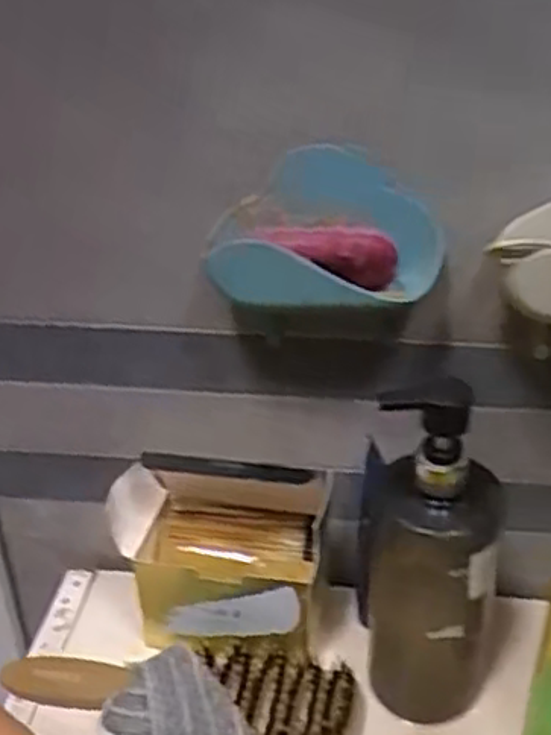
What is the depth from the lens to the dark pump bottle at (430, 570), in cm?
46.2
